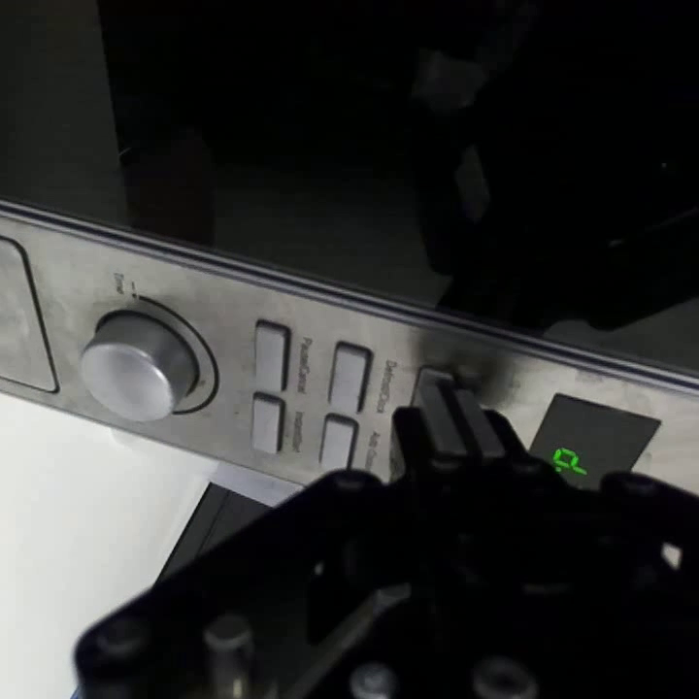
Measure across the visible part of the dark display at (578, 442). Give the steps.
True size: about 2.4 cm
Endpoints: (538, 432), (637, 458)
Apparent size = sqrt((637 - 538)^2 + (458 - 432)^2) = 102 px
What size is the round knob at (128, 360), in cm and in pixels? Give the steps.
True size: about 2.8 cm
Endpoints: (94, 337), (181, 397)
Apparent size = sqrt((181 - 94)^2 + (397 - 337)^2) = 106 px
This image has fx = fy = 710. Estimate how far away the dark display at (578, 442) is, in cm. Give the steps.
Depth = focal length * true size / apparent size = 710 * 2.4 / 102 = 16.7 cm
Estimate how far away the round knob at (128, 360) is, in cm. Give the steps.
Depth = focal length * true size / apparent size = 710 * 2.8 / 106 = 18.8 cm
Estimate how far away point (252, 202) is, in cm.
15.8
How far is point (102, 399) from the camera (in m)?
0.20
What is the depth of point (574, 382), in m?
0.16
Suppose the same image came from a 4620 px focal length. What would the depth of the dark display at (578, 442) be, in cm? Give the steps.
Depth = focal length * true size / apparent size = 4620 * 2.4 / 102 = 108.7 cm
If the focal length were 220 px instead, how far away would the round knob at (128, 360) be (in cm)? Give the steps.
Depth = focal length * true size / apparent size = 220 * 2.8 / 106 = 5.8 cm
